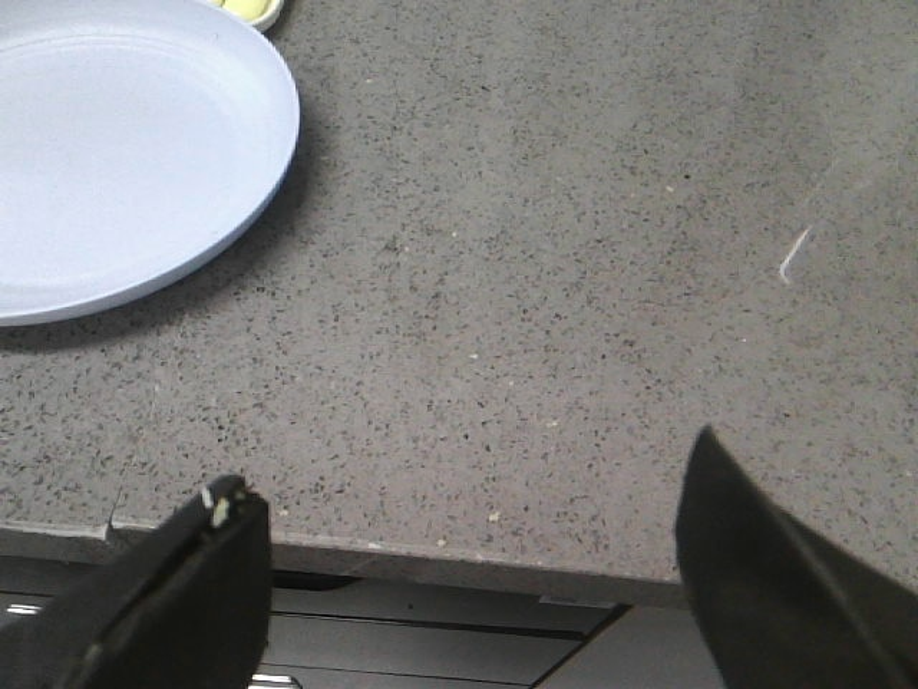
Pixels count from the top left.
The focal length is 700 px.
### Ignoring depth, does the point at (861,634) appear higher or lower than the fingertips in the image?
lower

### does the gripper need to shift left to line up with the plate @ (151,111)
yes

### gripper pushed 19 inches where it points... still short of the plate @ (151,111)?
no

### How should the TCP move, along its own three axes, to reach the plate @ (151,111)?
left by 6.6 inches, up by 1.8 inches, forward by 11.7 inches

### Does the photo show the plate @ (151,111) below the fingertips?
no

